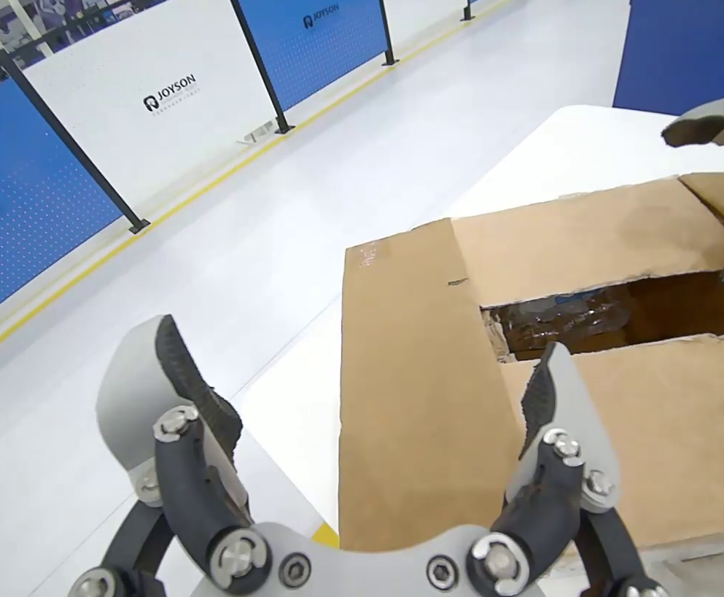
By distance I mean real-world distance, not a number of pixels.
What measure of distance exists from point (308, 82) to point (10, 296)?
8.578ft

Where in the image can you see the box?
[680,431]

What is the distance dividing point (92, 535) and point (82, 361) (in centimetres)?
89.1

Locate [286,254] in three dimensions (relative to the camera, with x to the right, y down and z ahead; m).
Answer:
(-0.378, -0.219, 1.782)

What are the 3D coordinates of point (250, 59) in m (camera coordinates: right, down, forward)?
(-0.793, -1.700, 2.542)

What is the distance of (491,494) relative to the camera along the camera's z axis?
0.620 ft

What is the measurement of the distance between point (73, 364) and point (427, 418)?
2058 millimetres

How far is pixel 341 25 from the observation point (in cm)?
293.0

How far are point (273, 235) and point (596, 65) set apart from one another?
8.032 ft

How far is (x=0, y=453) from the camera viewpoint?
138.0 centimetres

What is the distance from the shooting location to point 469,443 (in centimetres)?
21.1

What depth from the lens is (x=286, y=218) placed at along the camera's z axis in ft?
6.589

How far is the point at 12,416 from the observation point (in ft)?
4.980

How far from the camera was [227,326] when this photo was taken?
1542 millimetres

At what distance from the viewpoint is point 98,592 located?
0.220 ft

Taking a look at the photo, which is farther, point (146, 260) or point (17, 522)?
point (146, 260)

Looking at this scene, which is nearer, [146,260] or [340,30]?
[146,260]

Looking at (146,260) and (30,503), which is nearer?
(30,503)
